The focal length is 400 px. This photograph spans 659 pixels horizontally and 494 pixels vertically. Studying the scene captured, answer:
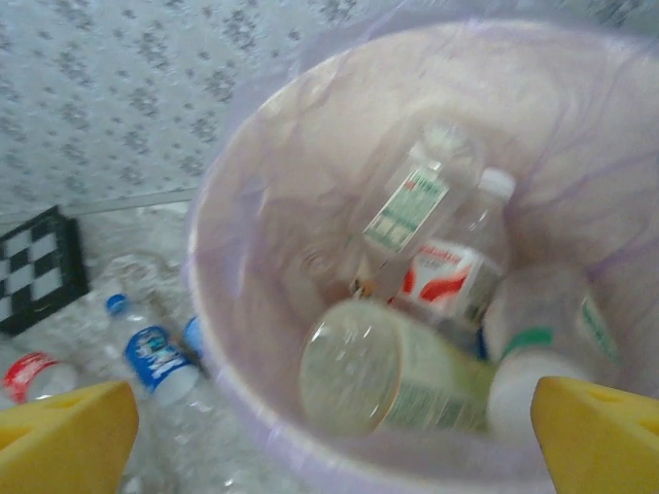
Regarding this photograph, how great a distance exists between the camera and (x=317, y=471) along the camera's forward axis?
144 millimetres

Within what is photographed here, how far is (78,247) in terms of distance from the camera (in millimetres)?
655

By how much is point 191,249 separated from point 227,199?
4.2 centimetres

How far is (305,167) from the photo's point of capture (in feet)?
0.93

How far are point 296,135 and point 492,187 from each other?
0.16m

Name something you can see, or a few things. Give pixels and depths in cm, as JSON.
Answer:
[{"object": "bin", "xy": [283, 226], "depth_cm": 28.6}]

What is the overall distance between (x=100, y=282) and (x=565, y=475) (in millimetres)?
672

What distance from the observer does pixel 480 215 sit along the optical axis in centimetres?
29.9

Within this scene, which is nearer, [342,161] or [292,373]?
[292,373]

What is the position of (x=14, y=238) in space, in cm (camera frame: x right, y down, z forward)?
(-52.3, -1.5, 65.9)

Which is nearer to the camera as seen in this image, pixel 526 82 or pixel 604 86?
pixel 604 86

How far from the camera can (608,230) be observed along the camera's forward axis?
278 mm

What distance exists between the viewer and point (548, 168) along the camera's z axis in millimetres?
294

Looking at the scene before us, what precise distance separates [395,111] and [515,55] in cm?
8.7

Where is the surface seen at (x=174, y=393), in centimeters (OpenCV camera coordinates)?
(-18.3, 17.2, 46.9)

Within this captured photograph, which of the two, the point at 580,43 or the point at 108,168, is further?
the point at 108,168

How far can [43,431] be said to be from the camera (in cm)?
6.7

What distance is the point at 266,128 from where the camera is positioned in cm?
25.4
